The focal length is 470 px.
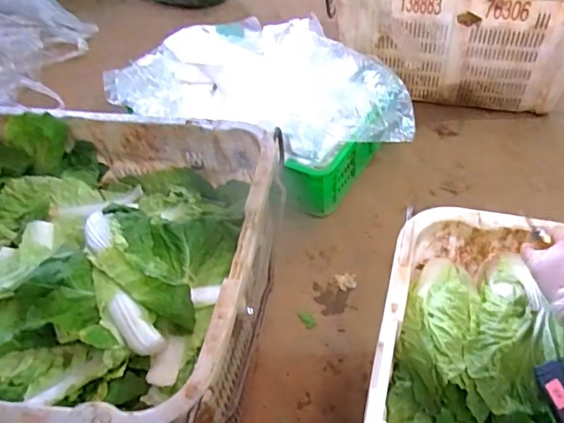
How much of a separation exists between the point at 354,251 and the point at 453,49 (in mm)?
583

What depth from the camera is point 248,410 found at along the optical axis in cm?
80.4

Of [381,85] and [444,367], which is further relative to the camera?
[381,85]

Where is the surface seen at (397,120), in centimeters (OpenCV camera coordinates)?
(27.8, -21.5, 108.6)

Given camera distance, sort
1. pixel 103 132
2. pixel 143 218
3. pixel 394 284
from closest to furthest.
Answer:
pixel 394 284 < pixel 143 218 < pixel 103 132

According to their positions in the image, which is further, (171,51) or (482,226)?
(171,51)

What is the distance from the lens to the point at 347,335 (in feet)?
2.903

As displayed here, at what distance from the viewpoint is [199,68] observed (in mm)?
1228

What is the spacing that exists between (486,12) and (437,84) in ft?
0.750

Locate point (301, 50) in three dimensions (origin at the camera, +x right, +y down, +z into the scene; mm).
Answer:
(55, -401, 1181)

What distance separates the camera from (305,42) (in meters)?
1.190

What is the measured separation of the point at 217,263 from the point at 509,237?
1.335ft

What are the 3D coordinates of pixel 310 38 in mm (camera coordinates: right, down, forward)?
(75, -425, 1159)

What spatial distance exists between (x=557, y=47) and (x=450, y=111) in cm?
31.1

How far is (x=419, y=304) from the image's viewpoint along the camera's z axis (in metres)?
0.535

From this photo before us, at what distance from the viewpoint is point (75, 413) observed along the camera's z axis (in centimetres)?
48.4

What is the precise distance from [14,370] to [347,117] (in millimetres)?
775

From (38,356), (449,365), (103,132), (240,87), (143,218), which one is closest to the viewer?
(449,365)

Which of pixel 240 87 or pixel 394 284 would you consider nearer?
pixel 394 284

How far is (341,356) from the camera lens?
0.857 meters

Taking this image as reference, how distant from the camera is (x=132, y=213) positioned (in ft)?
2.324

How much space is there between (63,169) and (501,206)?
0.899 meters

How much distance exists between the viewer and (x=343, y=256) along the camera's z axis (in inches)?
39.61
